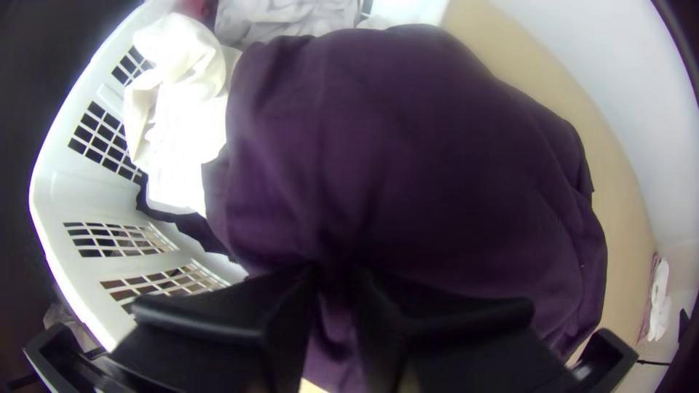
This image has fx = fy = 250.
[request] Camera distance of the surface at (520, 89) in centimeters? Answer in JSON.
[reply] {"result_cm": 21.0}
[request] What depth would a depth sensor at the camera report for the surface at (290, 7) in centimeters? Answer in JSON.
[reply] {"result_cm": 29.7}
[request] Report the depth value at the surface at (526, 60). In centimeters, please. Answer in JSON.
[reply] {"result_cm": 22.5}
[request] What's the distance to the surface at (263, 12) from the camera position in centimeters? Answer in JSON.
[reply] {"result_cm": 29.0}
[request] How far away does the surface at (248, 21) sit from the point where this was shot in centimeters? Answer in JSON.
[reply] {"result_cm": 30.8}
[request] Depth ordering question: the surface at (319, 179) in front of the surface at (369, 9) relative to the camera? Answer in JSON.
[reply] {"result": true}
